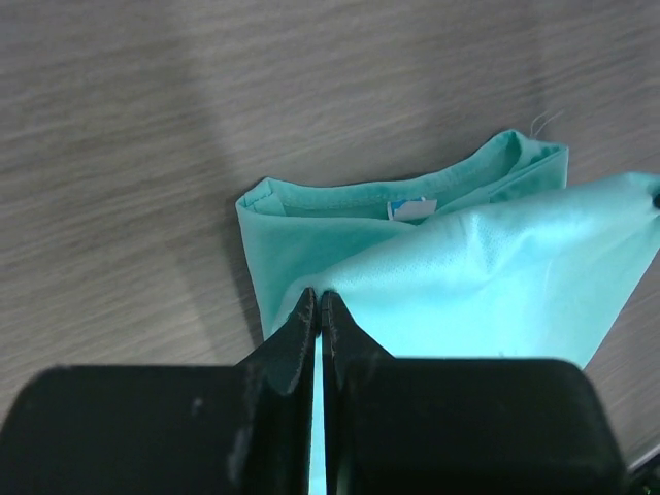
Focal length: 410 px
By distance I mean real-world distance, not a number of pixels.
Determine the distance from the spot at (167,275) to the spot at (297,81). approx. 0.12 m
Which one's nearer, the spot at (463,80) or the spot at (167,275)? the spot at (167,275)
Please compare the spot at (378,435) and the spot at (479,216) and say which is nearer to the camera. the spot at (378,435)
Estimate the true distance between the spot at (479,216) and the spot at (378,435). approx. 0.18 m
